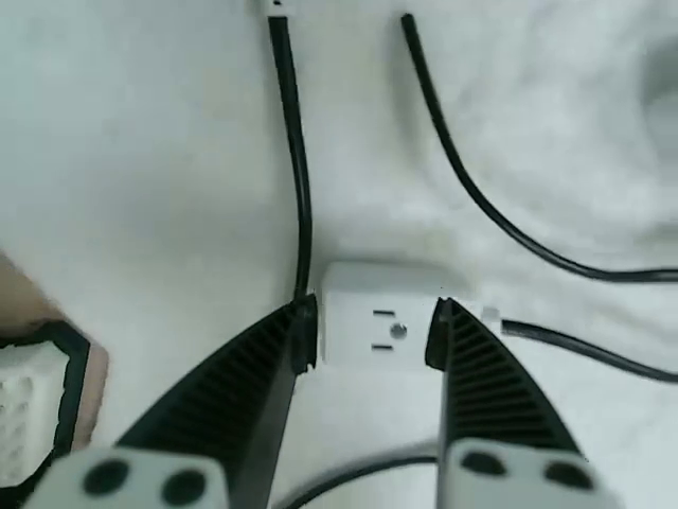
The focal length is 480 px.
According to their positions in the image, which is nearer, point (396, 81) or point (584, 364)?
point (396, 81)

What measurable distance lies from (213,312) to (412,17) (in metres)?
0.117

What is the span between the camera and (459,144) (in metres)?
0.151

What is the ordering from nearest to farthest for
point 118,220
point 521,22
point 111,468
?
point 111,468 → point 521,22 → point 118,220

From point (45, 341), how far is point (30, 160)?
64mm

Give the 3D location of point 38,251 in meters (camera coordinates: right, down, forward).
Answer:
(-0.103, 0.001, 0.169)

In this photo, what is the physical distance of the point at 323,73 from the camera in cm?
14.5

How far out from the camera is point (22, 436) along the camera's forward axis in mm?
163

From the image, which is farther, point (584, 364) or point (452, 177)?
point (584, 364)

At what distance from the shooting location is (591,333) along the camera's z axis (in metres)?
0.172

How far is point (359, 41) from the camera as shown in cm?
14.2

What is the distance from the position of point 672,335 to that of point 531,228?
67mm

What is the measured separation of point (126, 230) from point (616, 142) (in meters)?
0.161

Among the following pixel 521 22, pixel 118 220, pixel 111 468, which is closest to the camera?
pixel 111 468

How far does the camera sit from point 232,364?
0.105m

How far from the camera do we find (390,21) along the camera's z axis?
0.140 m

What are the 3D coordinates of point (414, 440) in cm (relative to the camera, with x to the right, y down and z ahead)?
(3.3, 7.7, 19.2)

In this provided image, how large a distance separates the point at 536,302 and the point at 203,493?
0.134m

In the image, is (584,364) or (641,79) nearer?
(641,79)

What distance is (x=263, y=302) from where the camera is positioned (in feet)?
0.567

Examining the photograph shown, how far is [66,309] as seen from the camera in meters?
0.177

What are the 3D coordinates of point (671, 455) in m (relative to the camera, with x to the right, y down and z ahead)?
(0.134, 0.082, 0.189)

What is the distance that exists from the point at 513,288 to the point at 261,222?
90mm
